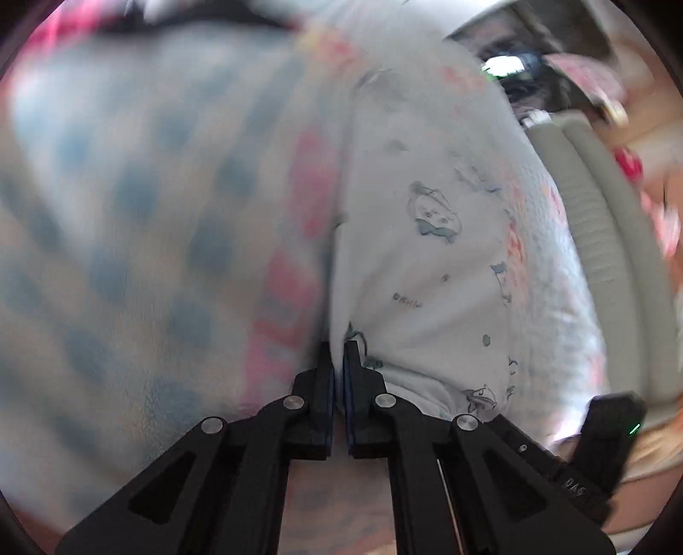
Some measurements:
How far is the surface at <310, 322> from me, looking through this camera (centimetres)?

10.3

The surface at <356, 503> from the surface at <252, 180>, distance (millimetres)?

150

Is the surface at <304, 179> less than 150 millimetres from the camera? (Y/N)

Y

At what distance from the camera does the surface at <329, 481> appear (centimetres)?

8.7

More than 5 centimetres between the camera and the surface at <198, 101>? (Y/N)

Y

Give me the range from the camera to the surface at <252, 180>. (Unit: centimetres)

9.5

